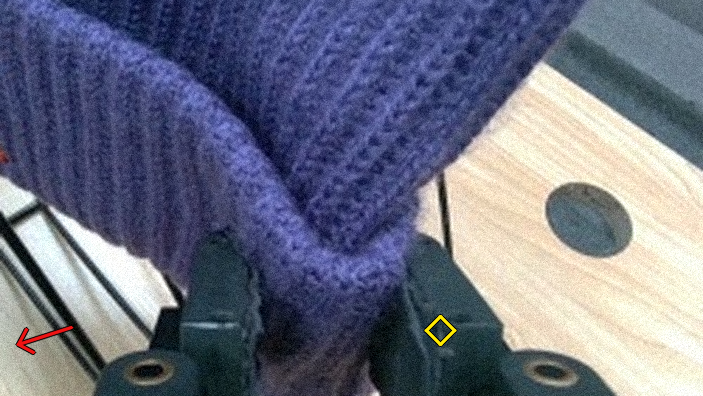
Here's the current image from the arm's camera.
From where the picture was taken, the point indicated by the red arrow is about 269 millimetres away.
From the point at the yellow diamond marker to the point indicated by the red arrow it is 265 millimetres.
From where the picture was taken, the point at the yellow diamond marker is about 72 millimetres away.
